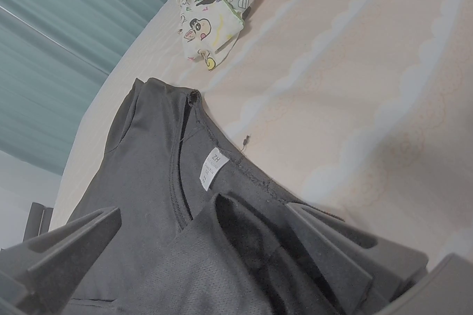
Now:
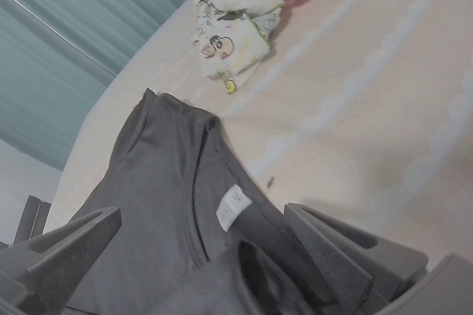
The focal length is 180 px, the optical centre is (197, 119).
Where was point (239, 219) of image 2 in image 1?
[217, 176]
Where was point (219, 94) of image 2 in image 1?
[201, 73]
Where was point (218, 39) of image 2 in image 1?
[196, 22]
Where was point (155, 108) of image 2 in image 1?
[143, 93]
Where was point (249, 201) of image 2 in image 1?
[226, 159]
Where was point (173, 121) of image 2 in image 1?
[160, 102]
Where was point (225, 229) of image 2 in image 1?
[206, 188]
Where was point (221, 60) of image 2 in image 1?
[200, 41]
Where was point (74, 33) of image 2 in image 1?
[64, 36]
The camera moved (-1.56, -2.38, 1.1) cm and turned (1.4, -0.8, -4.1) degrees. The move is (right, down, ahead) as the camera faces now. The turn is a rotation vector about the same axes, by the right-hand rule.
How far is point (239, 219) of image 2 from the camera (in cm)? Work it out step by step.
Match in image 1: (217, 176)
Lens distortion: too large to triangulate
Depth ≈ 11.9 cm
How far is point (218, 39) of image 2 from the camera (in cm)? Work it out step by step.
Match in image 1: (196, 22)
Lens distortion: too large to triangulate
Depth ≈ 22.3 cm
